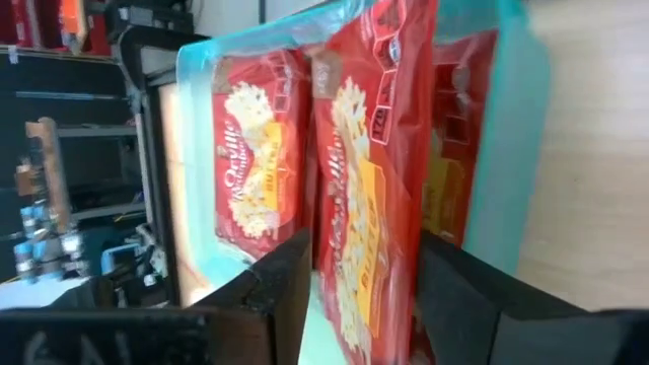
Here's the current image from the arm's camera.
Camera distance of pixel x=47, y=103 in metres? 3.428 metres
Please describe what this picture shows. A black gripper is positioned at a red packet of popcorn among similar packets in a translucent teal container, with a cluttered, blurry background to the left.
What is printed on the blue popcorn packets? The popcorn packets are red, not blue; "Orville" and "Butter" are legible.
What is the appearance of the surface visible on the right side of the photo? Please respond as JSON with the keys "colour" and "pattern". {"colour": "light beige", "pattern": "plain"}
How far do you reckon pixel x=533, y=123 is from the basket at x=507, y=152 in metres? 0.016 metres
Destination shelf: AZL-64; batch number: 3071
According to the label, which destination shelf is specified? AZL-64
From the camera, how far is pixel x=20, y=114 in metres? 3.323 metres
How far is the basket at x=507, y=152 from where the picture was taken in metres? 0.144 metres
